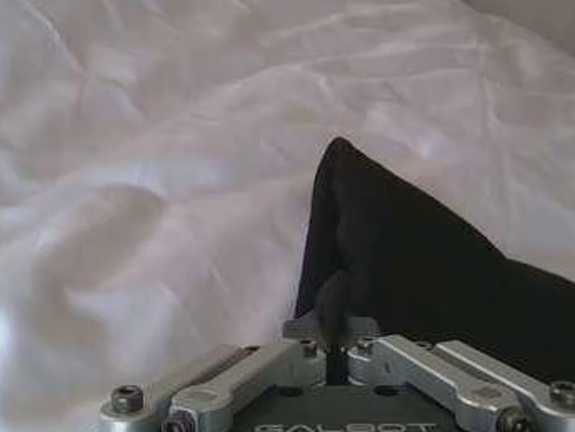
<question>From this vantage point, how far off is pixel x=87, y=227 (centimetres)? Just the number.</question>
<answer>26.2</answer>
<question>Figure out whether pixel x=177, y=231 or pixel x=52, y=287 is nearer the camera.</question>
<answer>pixel x=52, y=287</answer>
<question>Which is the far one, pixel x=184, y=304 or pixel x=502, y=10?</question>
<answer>pixel x=502, y=10</answer>
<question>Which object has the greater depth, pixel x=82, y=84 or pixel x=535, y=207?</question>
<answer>pixel x=535, y=207</answer>
